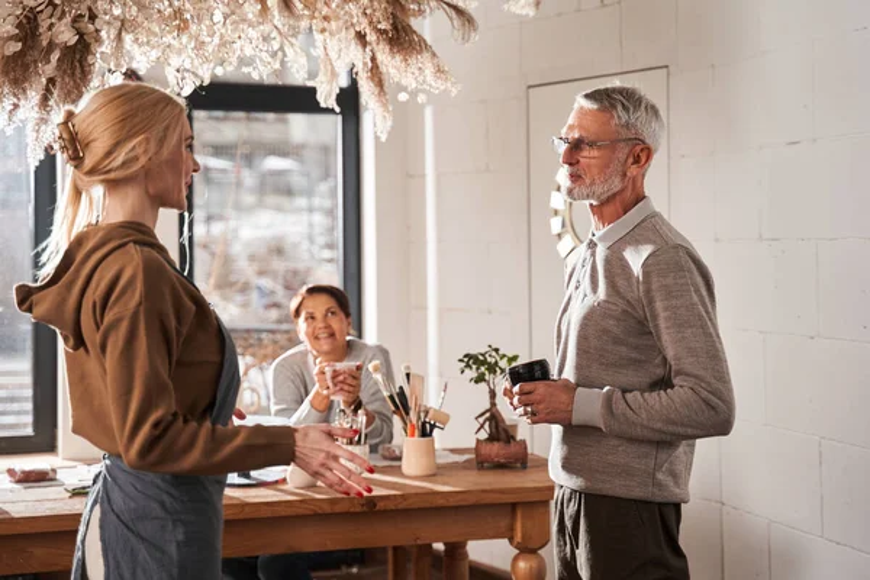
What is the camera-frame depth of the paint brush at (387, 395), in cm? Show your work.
Edges: (371, 361), (406, 427)
True size across the view ≈ 20.2 cm
Size in the image = √((406 - 371)² + (427 - 361)²) = 75 px
Focal length ≈ 1130 px
Distance from the camera = focal length × true size / size in the image = 1130 × 20.2 / 75 = 304.3 cm
